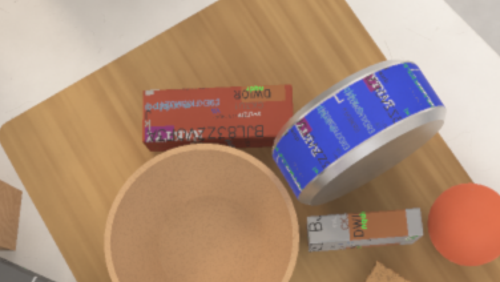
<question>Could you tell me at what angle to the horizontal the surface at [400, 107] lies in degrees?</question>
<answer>19 degrees.</answer>
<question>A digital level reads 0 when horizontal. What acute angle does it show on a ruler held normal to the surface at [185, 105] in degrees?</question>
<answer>90 degrees.</answer>
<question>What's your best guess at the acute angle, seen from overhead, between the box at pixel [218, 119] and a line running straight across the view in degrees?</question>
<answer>1 degree.</answer>
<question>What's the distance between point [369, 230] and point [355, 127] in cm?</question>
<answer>6 cm.</answer>
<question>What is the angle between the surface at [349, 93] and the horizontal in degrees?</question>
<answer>5 degrees.</answer>
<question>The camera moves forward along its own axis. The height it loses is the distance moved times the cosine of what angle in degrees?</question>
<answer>17 degrees.</answer>
